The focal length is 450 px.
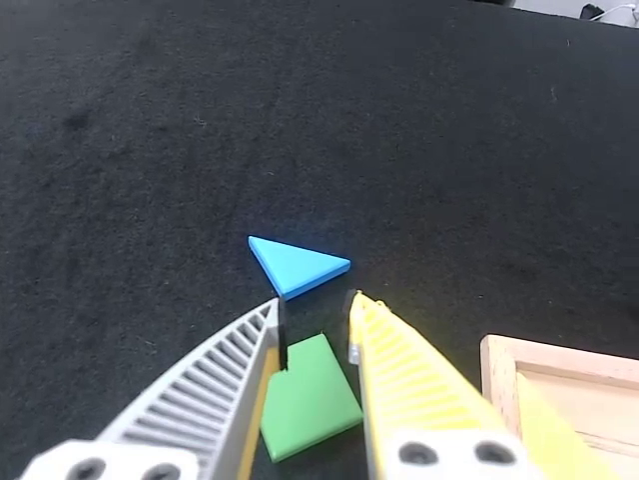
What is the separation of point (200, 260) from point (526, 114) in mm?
186

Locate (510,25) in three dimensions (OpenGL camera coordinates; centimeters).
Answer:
(13.0, 13.4, -29.3)

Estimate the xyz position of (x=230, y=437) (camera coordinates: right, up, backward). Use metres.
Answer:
(-0.014, -0.037, -0.084)

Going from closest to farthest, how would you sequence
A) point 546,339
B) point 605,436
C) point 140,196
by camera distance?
point 605,436, point 546,339, point 140,196

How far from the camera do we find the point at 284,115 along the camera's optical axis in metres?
0.23

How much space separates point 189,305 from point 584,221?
0.568ft

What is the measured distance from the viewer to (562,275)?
186 mm

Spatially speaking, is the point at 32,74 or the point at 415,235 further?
the point at 32,74

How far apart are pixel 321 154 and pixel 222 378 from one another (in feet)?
0.46

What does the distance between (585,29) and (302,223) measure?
24.7 centimetres

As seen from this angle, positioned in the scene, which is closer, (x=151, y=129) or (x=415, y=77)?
(x=151, y=129)

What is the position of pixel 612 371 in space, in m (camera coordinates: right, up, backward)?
(0.105, -0.047, -0.157)

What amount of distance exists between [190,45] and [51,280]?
0.516 feet

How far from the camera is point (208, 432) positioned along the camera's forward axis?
8.2cm

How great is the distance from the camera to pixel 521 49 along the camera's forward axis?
278mm

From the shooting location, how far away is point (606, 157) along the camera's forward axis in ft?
0.75

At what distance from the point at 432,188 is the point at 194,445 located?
161 millimetres

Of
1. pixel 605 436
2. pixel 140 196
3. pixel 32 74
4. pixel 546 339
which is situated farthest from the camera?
pixel 32 74

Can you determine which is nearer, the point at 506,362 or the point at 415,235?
the point at 506,362

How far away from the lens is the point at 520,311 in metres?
0.17

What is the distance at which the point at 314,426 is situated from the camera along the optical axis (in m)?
0.14

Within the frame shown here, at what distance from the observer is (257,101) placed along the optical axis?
237 mm

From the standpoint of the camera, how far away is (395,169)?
8.42 inches
